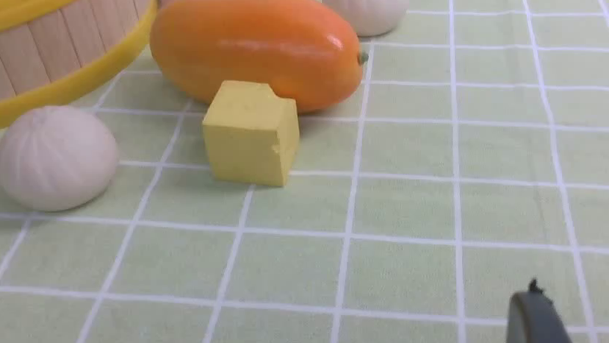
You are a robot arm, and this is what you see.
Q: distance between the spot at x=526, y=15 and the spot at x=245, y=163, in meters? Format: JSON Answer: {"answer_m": 0.216}
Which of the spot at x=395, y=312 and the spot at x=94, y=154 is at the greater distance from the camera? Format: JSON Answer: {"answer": "spot at x=94, y=154"}
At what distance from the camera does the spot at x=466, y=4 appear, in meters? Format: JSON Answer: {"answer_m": 0.432}
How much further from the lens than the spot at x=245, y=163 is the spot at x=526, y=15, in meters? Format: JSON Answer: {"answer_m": 0.098}
